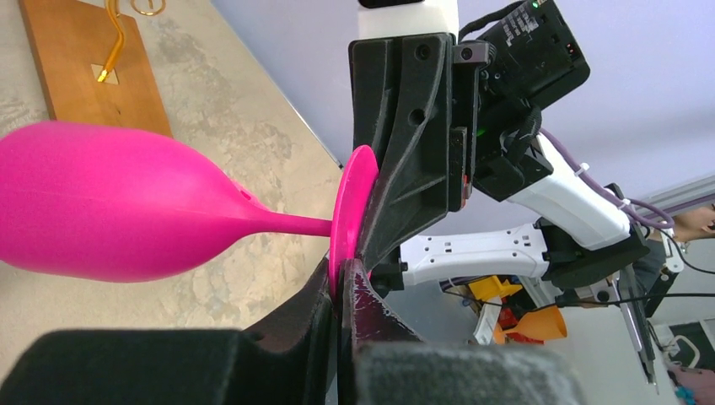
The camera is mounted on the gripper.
> How much distance separates the camera from the point at x=79, y=90 in centimetres? No need to be exact.
approximately 41 cm
> Depth to the point at x=424, y=45, please. (in centimetres) No need to be exact.
approximately 18 cm
> Find the distance between the point at x=86, y=305 and the point at x=400, y=78. (in centimetres) No need to be exact.
approximately 37 cm
> distance from camera to the point at x=400, y=78 in centimetres? No need to be exact.
approximately 19 cm
> How do the point at x=649, y=333 and the point at x=60, y=270 compare, which is closer to the camera?
the point at x=60, y=270
> As seen in the photo, which lies farther from the camera: the point at x=86, y=305 or the point at x=499, y=69?
the point at x=86, y=305
